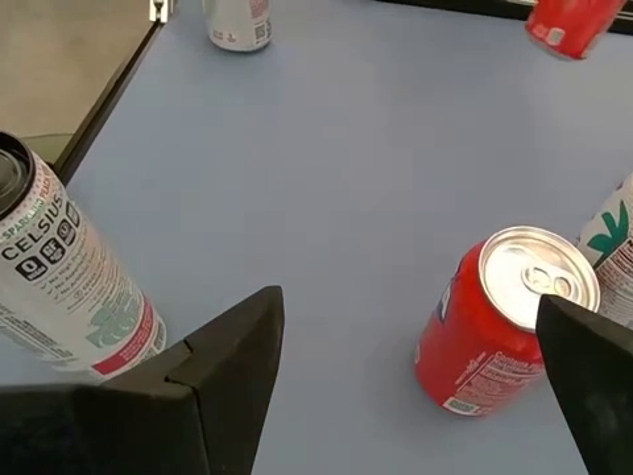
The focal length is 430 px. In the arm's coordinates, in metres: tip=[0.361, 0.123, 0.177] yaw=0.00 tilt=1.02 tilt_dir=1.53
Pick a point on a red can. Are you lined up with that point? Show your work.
Red can: pixel (509, 323)
Spot straight below the gripper: (372, 457)
Offset right in the image ≈ 0.049 m
Offset up in the image ≈ 0.030 m
Image right, in the arm's axes = (cos(yaw), sin(yaw)) = (cos(0.00), sin(0.00)) = (1.000, 0.000)
Image up, in the arm's axes = (-sin(yaw), cos(yaw)) = (0.000, 1.000)
Move = offset right · image right + offset up · image up = 0.049 · (1.000, 0.000) + 0.030 · (0.000, 1.000) = (0.049, 0.030) m
New position = tip + move = (0.361, 0.123) + (0.049, 0.030) = (0.410, 0.153) m
Length of the move = √(0.049² + 0.030²) = 0.057 m
Lined up (within 0.02 m)? 0.057 ≥ 0.02, so no
